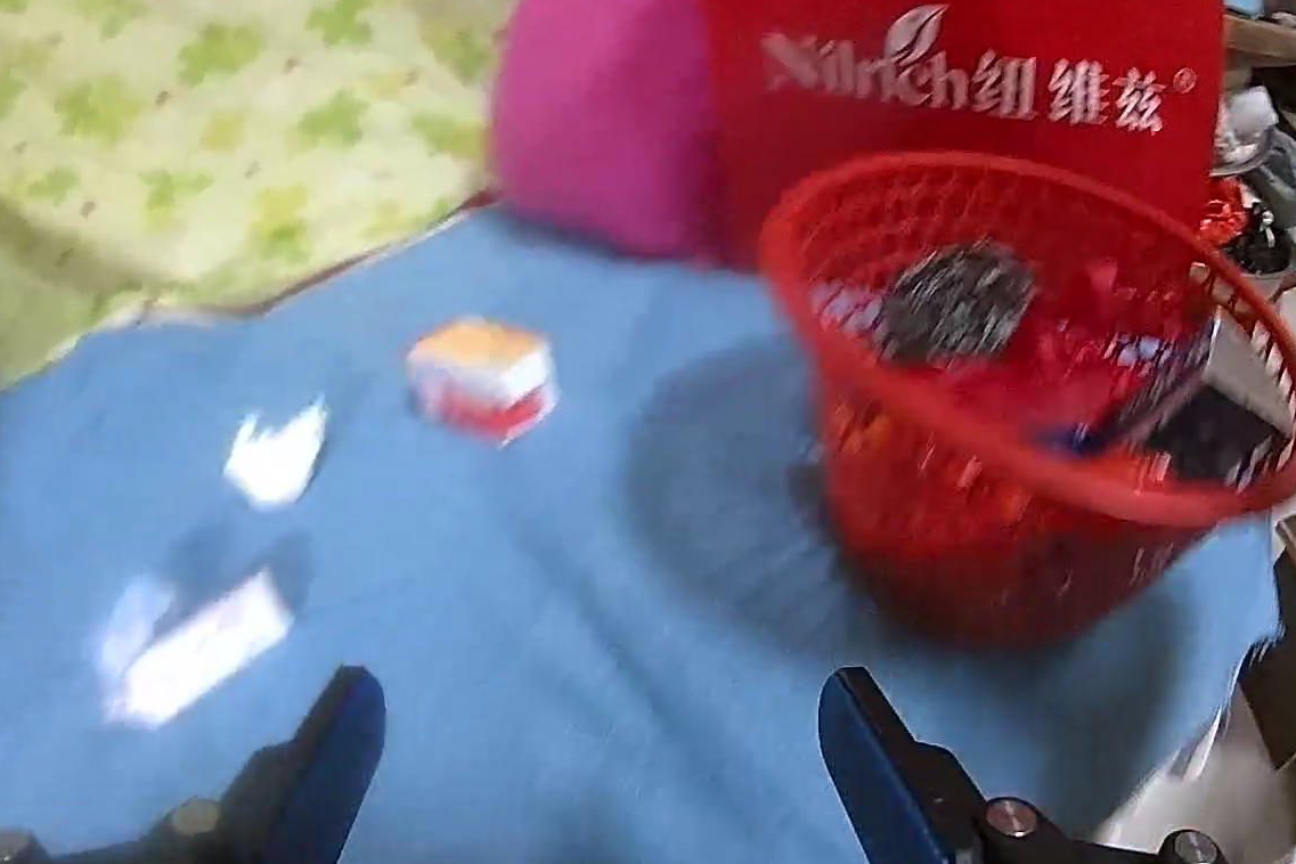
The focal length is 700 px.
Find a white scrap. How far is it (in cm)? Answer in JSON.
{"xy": [280, 454], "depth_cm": 41.8}
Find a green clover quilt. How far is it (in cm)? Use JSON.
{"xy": [201, 9], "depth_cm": 70.6}
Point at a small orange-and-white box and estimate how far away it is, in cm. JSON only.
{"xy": [482, 380], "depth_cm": 38.5}
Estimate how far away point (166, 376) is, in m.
0.611
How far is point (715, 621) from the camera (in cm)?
29.6
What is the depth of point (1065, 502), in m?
0.157
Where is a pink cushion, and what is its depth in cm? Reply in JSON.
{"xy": [600, 78], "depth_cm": 49.4}
